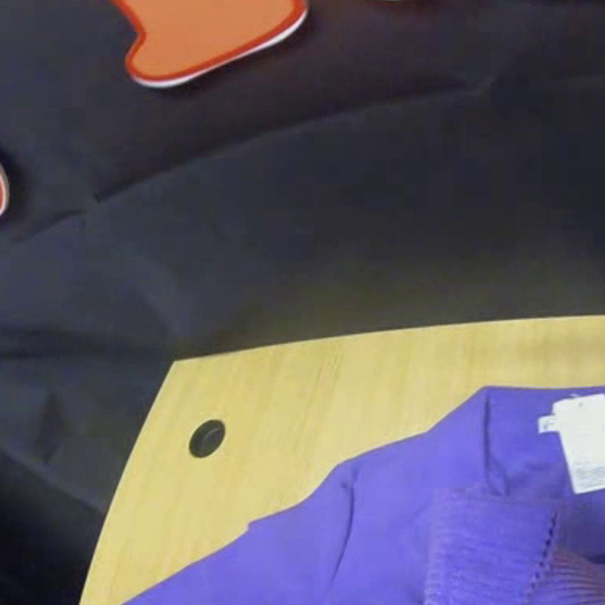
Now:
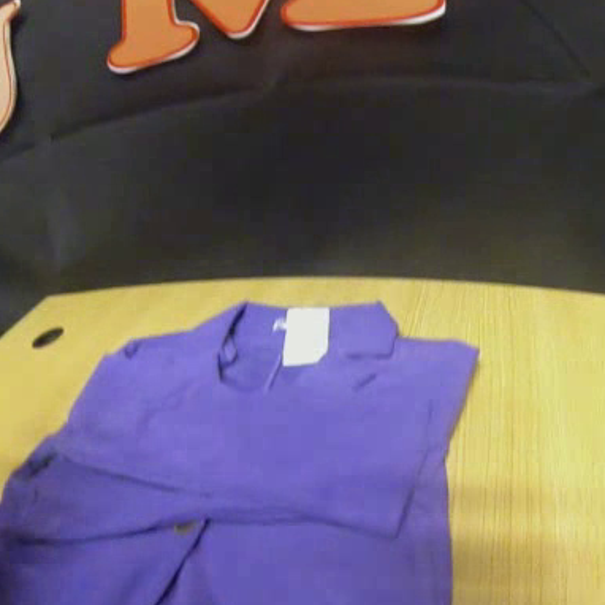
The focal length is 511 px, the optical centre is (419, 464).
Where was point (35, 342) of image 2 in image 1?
[194, 444]
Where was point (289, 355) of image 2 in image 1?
[577, 476]
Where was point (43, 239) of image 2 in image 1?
[146, 313]
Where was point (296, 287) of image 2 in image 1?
[526, 337]
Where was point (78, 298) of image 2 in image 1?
[222, 362]
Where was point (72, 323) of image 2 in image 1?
[232, 409]
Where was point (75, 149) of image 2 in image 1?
[145, 206]
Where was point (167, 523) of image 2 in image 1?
out of view
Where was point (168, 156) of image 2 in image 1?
[313, 195]
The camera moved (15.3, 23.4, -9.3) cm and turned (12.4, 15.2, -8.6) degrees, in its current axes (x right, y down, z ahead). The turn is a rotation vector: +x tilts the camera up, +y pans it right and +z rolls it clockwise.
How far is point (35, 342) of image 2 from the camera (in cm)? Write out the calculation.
Same point in image 1: (194, 444)
Lens distortion: too large to triangulate
Depth ≈ 57.3 cm
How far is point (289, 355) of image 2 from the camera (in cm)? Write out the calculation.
Same point in image 1: (577, 476)
Lens distortion: too large to triangulate
Depth ≈ 50.1 cm
